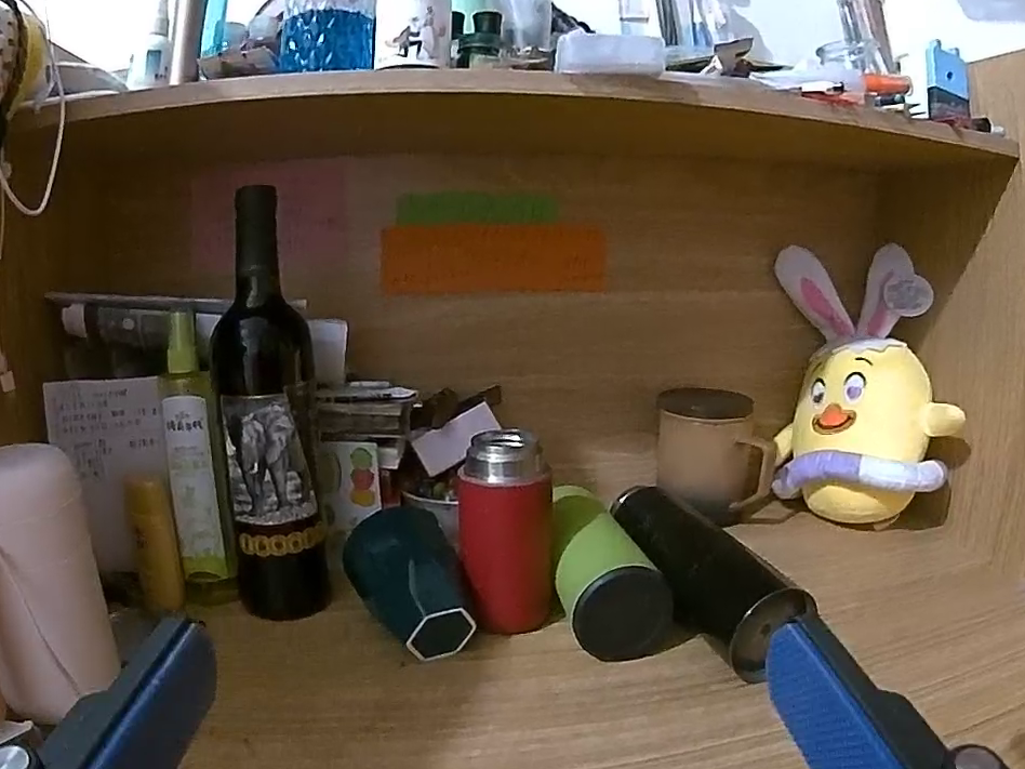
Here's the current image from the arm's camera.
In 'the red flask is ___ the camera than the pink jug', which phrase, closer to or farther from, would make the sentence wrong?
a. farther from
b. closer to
b
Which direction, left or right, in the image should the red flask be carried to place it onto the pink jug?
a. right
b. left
b
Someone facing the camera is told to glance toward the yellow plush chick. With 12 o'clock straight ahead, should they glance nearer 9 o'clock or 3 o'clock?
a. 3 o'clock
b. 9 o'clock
b
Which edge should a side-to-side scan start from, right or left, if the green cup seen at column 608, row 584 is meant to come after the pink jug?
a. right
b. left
b
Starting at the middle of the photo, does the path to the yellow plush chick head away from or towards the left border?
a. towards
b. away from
b
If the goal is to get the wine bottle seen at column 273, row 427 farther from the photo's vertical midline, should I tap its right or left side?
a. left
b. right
b
